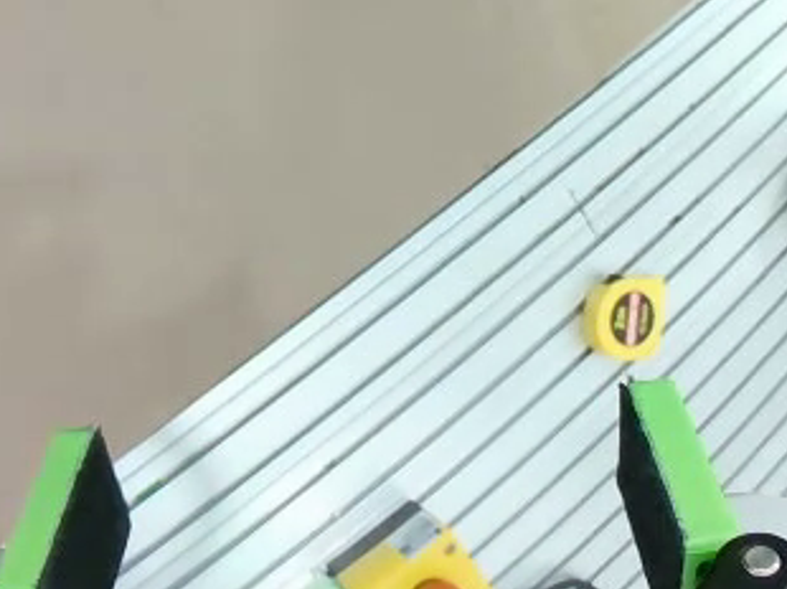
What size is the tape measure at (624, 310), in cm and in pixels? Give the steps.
Actual size ≈ 5.9 cm
Edges: (624, 277), (624, 361)
Size in pixels = 361 − 277 = 84 px
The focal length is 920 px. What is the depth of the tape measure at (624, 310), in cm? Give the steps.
Distance from the camera = focal length × actual size / size in pixels = 920 × 5.9 / 84 = 64.6 cm
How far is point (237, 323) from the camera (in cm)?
40.8
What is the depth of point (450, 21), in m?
0.448
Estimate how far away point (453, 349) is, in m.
0.600
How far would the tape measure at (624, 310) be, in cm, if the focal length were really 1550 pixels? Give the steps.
Distance from the camera = focal length × actual size / size in pixels = 1550 × 5.9 / 84 = 108.9 cm
